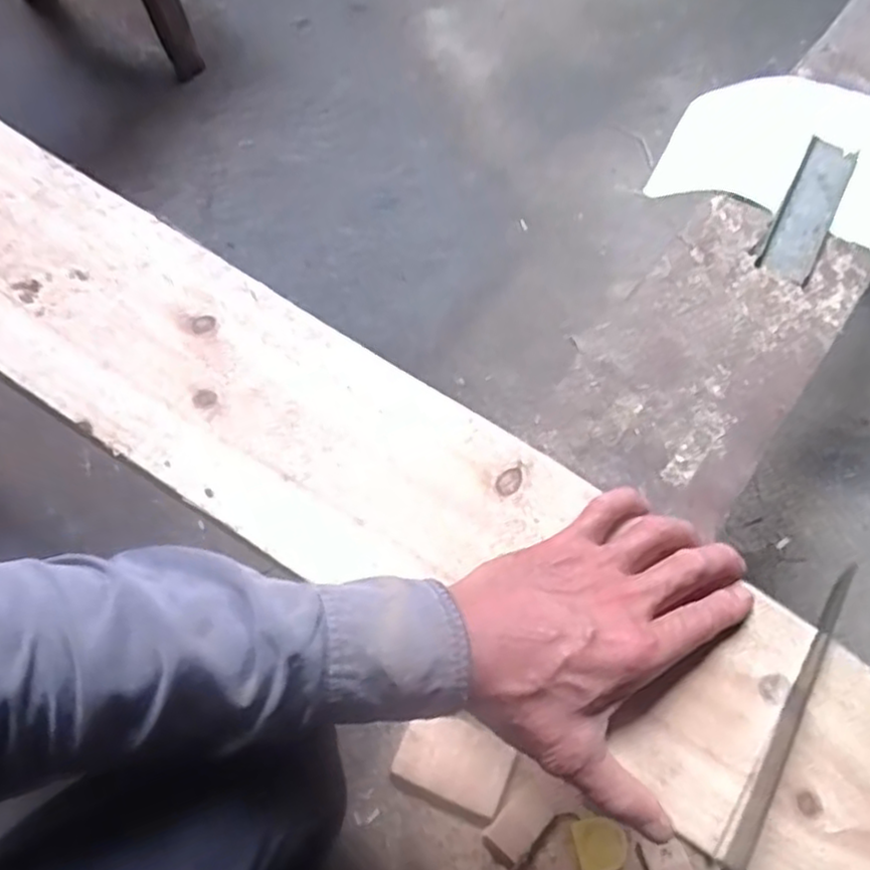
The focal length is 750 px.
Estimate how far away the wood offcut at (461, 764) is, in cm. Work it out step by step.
Opposite edges: (401, 737), (507, 788)
Real span ≈ 12.7 cm
Apparent span = √((507 - 401)² + (788 - 737)²) = 118 px
Distance = focal length × real span / apparent span = 750 × 12.7 / 118 = 80.7 cm
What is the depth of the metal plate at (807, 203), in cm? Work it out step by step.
Opposite edges: (839, 147), (778, 279)
Real span ≈ 10.6 cm
Apparent span = √((839 - 778)² + (279 - 147)²) = 145 px
Distance = focal length × real span / apparent span = 750 × 10.6 / 145 = 54.8 cm
